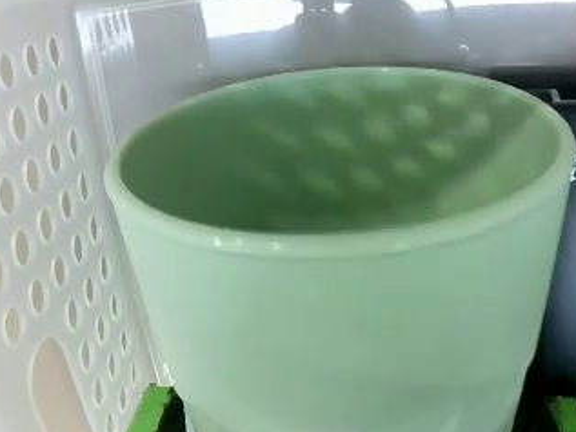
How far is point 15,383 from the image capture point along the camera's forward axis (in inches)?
5.15

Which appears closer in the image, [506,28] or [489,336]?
[489,336]

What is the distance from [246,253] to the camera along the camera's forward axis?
0.296ft

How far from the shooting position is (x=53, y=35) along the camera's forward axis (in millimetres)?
150

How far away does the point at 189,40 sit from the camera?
165mm

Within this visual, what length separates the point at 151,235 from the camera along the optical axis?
99 millimetres

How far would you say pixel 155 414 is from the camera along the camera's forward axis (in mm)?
134

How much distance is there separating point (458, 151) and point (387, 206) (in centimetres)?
2.0

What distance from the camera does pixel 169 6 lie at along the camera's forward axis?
0.16m

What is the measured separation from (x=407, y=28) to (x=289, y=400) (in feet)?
0.33

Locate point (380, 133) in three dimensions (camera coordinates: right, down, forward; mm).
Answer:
(20, -17, 137)

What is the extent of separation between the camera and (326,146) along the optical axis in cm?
13.9

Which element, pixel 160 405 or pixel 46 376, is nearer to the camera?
pixel 160 405

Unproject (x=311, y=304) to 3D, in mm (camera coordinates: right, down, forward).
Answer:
(3, 13, 93)

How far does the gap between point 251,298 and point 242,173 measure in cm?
4.6

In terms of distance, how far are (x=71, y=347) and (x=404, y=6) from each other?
0.392 feet

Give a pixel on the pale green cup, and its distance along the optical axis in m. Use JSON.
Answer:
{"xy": [340, 300], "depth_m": 0.092}

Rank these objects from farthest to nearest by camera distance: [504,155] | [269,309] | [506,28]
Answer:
[506,28] → [504,155] → [269,309]
